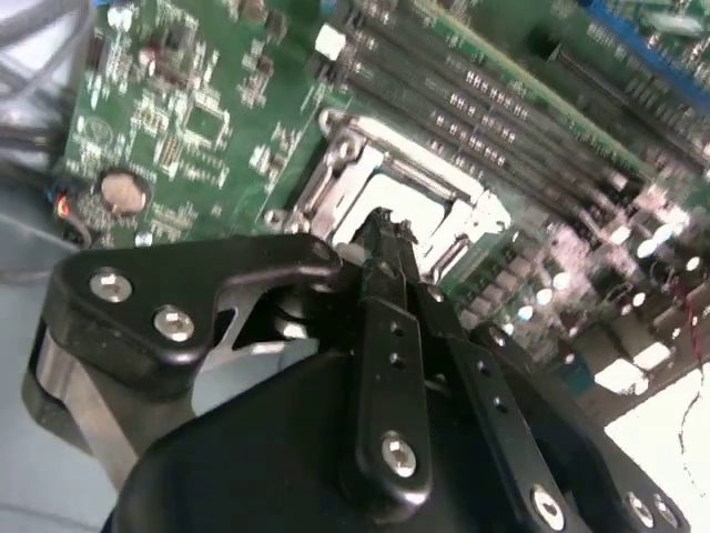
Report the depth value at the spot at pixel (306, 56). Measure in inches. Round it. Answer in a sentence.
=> Along the camera's viewing axis, the spot at pixel (306, 56) is 7 in out.
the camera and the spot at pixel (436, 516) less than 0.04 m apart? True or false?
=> False.
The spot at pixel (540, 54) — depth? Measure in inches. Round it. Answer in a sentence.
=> The depth of the spot at pixel (540, 54) is 7 in.
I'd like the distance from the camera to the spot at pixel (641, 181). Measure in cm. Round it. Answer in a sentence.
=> The distance from the camera to the spot at pixel (641, 181) is 19 cm.
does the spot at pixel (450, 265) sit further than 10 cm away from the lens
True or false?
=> True.
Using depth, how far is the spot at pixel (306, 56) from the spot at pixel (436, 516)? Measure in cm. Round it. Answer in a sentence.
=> The direct distance between the spot at pixel (306, 56) and the spot at pixel (436, 516) works out to 16 cm.
